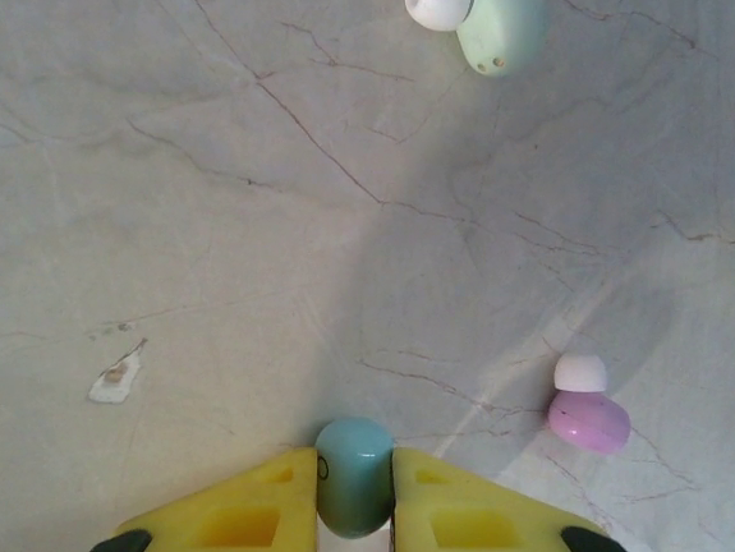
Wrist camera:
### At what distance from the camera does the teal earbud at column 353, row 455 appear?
Roughly 0.088 m from the viewpoint.

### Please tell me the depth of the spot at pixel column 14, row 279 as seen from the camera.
It's roughly 0.068 m from the lens.

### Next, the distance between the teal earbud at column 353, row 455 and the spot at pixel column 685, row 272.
They're about 0.121 m apart.

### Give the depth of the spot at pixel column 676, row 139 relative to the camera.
0.141 m, roughly.

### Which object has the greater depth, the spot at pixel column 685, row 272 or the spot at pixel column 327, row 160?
The spot at pixel column 685, row 272 is more distant.

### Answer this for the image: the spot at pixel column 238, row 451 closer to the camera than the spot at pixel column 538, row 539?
Nope

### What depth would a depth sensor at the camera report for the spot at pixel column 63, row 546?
It's about 0.075 m away.

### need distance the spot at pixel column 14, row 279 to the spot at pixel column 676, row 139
0.157 m

